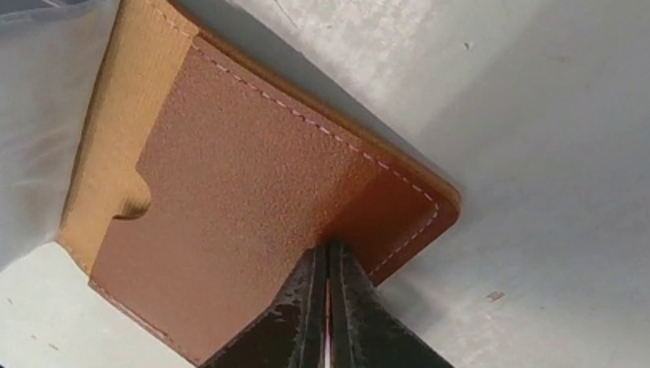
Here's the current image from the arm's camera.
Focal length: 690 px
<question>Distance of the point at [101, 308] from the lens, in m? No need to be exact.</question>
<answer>about 0.22 m</answer>
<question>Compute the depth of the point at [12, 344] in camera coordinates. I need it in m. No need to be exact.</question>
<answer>about 0.28 m</answer>
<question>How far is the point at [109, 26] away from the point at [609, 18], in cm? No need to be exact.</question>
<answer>about 9 cm</answer>
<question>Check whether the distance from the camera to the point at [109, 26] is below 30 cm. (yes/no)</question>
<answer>yes</answer>
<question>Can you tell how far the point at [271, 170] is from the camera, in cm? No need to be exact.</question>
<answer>about 14 cm</answer>
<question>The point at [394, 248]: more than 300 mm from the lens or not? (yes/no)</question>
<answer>no</answer>
